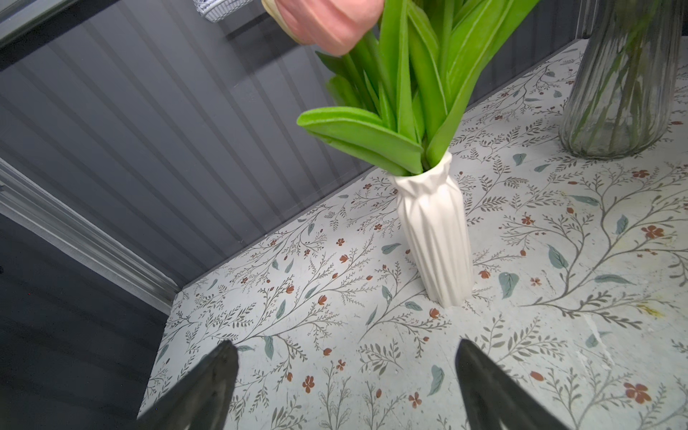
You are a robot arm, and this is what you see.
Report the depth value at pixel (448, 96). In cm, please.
It's roughly 15.2 centimeters from the lens.
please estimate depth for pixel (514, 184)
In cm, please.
36.5 centimeters from the camera.
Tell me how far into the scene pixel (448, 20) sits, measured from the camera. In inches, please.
It's about 5.1 inches away.
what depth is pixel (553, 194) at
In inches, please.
12.9 inches, roughly.
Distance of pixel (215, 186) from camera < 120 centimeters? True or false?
true
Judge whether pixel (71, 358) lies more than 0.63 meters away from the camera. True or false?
false
